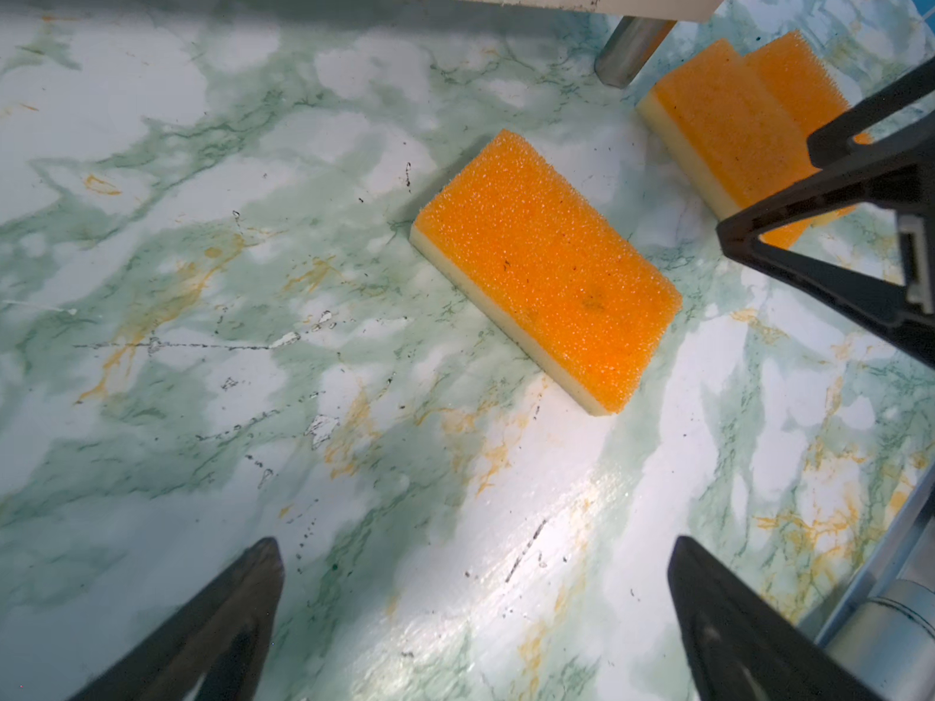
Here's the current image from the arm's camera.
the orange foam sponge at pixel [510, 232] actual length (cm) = 11
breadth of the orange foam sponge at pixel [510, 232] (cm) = 7
